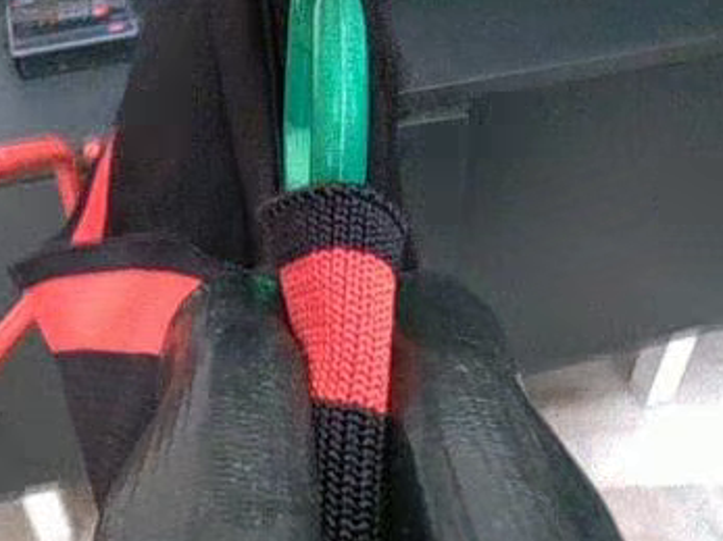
- Is the spot at pixel (707,388) set back farther from the camera than the spot at pixel (384,388)?
- yes
- Distance, the spot at pixel (707,388) to the spot at pixel (144,273)? Tell me briefly.
- Looks like 1.060 m.
- Let me know whether the spot at pixel (144,273) is farther from the camera than 0.078 m.
- yes
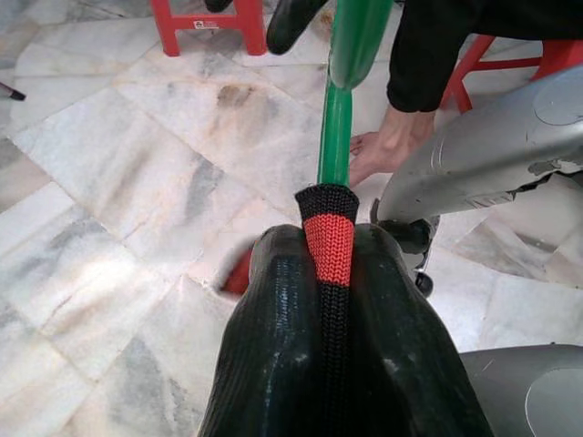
- Is the spot at pixel (204,97) set back farther from the camera than the spot at pixel (455,228)?
- yes
- Distance, the spot at pixel (267,67) to the spot at pixel (455,228)? Tell me briefly.
- Looks like 0.732 m.
- Let me know whether the spot at pixel (478,20) is farther from the camera than 0.5 m.
- yes
